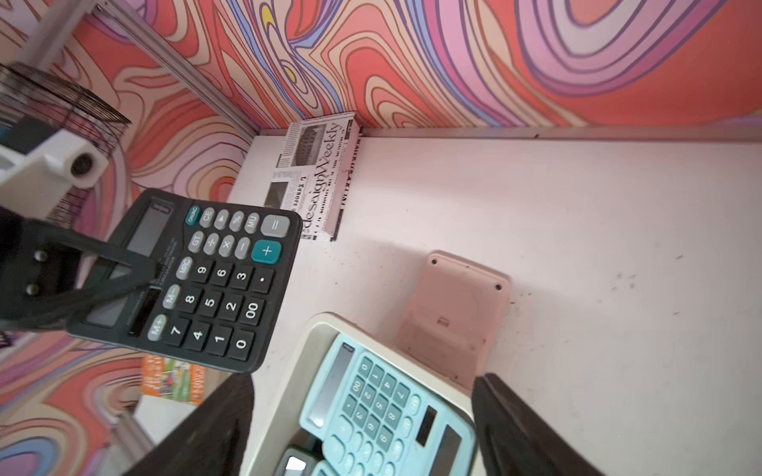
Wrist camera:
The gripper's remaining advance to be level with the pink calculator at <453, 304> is 0.230 m.
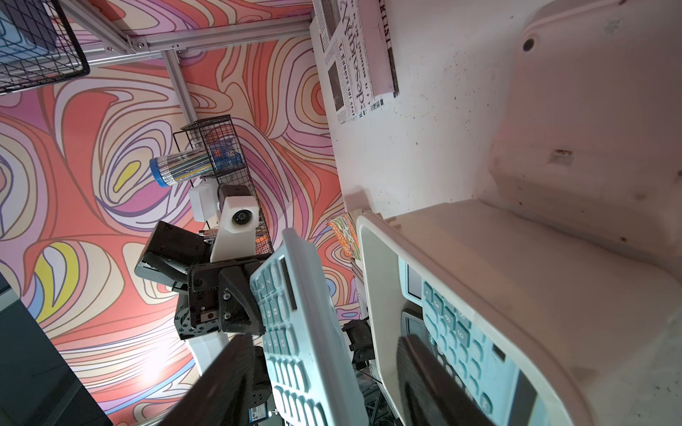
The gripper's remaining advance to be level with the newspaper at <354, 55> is 0.394 m.
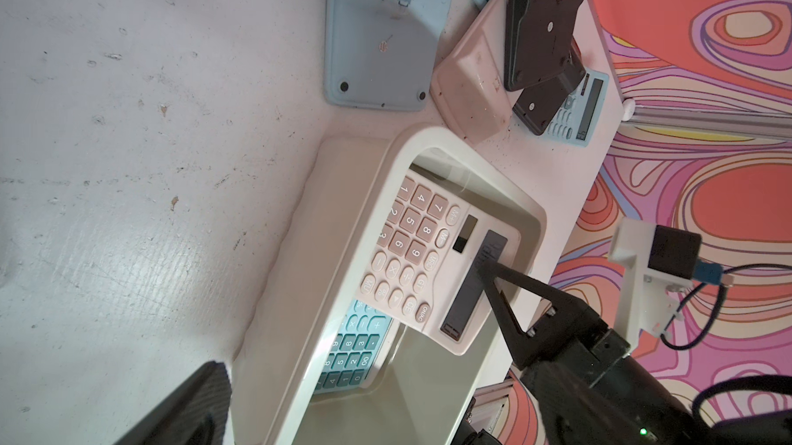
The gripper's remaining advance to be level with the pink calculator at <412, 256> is 0.153 m.
